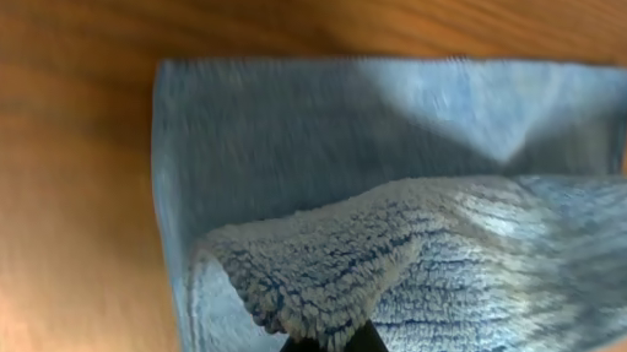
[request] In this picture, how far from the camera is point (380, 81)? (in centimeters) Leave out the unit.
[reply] 17.9
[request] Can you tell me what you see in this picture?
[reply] A blue-grey cloth with a smooth part and a fluffy, ribbed part lies on a brown wooden surface, with dark gripper tips at the bottom edge.
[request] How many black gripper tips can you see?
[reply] I can see two black gripper tips.
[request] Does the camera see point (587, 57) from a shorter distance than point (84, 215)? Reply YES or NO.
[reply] NO
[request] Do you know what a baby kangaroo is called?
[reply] A baby kangaroo is called a joey.
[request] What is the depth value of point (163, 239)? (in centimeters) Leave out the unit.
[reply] 14.6
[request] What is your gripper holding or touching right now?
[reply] My gripper is touching the ribbed, fluffy part of a blue-grey cloth.
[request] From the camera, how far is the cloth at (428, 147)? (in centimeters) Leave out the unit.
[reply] 19.5
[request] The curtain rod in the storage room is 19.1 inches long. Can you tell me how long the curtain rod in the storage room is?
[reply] The curtain rod is 19.1 inches long.
